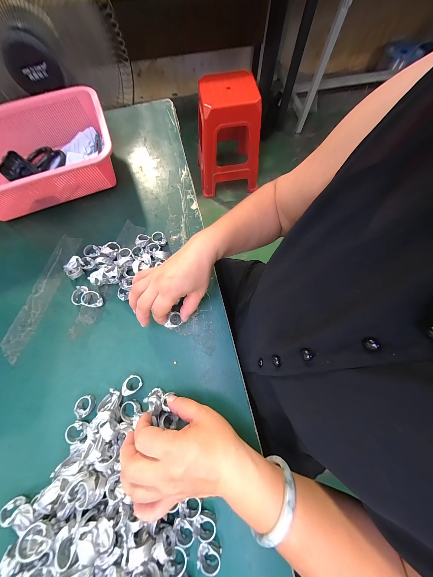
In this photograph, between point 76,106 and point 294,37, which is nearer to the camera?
point 76,106

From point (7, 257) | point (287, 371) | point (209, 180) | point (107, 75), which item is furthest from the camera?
point (209, 180)

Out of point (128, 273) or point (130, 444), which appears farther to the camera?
point (128, 273)

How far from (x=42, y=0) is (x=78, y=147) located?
0.921ft

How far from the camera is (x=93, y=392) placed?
277 mm

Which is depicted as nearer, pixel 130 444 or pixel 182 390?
pixel 130 444

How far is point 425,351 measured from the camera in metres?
0.125

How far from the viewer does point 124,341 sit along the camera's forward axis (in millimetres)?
297

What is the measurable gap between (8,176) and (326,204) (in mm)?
564

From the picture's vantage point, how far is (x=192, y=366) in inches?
11.20

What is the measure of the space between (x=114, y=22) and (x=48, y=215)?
16.41 inches

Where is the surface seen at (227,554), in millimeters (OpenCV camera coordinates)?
(13, 313, 217)

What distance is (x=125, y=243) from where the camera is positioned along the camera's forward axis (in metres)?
0.353

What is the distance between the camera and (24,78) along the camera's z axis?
382mm

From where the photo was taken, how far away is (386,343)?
137 mm

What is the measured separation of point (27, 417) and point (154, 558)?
0.247m

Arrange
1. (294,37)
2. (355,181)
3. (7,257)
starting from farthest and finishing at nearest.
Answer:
(294,37) → (7,257) → (355,181)

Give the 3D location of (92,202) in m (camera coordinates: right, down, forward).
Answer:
(-0.257, -0.178, 0.384)

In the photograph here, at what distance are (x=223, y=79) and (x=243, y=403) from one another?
134.2 cm

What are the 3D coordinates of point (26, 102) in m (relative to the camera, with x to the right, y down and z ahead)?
(-0.365, -0.357, 0.354)

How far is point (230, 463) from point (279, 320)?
0.151 meters

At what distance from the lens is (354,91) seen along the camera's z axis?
1.602 meters

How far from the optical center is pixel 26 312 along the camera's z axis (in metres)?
0.317
